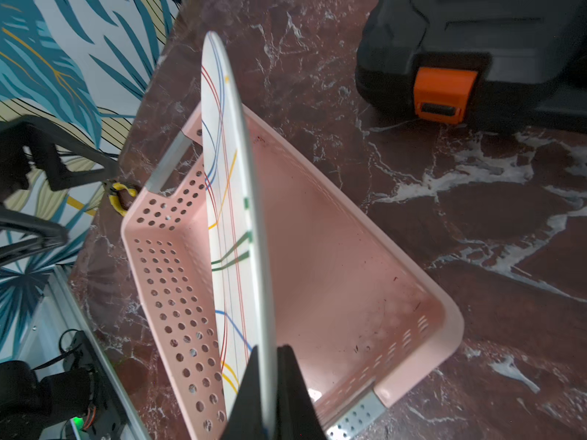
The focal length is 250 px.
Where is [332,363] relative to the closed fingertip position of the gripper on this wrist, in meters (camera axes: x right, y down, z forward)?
(0.044, 0.076, 0.142)

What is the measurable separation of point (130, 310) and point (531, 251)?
495 millimetres

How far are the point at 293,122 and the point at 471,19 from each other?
0.605 feet

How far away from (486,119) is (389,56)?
0.277ft

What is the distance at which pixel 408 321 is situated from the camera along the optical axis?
8.49 inches

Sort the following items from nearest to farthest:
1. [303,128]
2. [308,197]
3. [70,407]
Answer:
[308,197], [303,128], [70,407]

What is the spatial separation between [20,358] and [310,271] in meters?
0.739

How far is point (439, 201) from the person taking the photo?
9.03 inches

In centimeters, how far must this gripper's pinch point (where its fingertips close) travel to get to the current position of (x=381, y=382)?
8.9

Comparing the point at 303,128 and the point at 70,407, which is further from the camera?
the point at 70,407

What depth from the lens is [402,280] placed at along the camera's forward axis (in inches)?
8.92

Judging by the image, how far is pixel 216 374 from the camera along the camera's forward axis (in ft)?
0.823

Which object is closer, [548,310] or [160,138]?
[548,310]

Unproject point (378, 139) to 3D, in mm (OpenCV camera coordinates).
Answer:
(85, -77, 262)

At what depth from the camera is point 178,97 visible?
0.436 metres

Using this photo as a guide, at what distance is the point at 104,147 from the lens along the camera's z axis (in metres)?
0.533

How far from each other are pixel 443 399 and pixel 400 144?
203mm

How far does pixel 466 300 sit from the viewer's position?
0.209m

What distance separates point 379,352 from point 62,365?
57.1 centimetres

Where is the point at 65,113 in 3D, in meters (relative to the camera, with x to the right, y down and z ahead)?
(-0.463, -0.201, 0.454)

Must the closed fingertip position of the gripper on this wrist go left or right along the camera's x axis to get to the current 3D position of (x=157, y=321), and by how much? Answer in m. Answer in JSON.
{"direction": "left", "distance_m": 0.133}

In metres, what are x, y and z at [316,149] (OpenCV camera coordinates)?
(0.025, -0.077, 0.291)

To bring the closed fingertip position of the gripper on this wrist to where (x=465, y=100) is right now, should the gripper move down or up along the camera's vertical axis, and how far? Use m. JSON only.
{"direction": "up", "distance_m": 0.129}

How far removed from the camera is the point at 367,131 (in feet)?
0.883

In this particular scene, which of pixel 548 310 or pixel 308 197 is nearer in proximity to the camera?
pixel 548 310

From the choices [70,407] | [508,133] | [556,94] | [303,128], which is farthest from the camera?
[70,407]

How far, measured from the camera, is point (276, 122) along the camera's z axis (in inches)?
12.77
